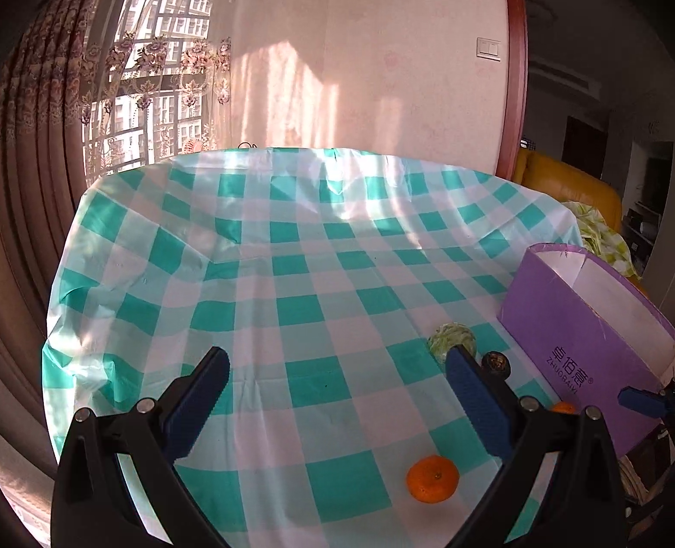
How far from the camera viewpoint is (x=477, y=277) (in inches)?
17.46

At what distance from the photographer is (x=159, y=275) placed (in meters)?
0.313

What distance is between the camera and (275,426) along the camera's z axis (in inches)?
7.88

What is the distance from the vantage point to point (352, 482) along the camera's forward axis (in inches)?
6.36

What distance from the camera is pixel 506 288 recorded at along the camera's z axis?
1.369 feet

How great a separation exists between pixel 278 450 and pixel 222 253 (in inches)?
13.59

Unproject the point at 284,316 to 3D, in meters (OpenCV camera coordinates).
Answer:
(-0.067, 0.053, 0.325)

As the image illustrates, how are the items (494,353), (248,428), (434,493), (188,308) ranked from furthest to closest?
1. (188,308)
2. (494,353)
3. (248,428)
4. (434,493)

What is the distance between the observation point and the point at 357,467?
17.4 cm

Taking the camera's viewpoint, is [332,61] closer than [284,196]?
No

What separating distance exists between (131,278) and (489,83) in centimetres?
108.2

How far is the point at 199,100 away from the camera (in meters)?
0.923

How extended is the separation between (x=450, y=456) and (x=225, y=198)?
0.558 m

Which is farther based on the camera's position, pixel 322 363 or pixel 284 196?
pixel 284 196

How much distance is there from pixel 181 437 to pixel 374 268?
39.6cm

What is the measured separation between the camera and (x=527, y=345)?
0.903 ft

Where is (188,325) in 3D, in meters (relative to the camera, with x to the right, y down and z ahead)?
(-0.181, 0.062, 0.281)

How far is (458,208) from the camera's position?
0.604 meters

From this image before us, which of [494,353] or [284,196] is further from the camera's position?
[284,196]

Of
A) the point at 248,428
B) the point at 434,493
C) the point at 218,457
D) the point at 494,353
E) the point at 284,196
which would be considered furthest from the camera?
the point at 284,196

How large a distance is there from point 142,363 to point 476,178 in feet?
2.672

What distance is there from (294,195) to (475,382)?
1.760ft

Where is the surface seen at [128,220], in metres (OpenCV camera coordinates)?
(-0.281, -0.073, 0.270)
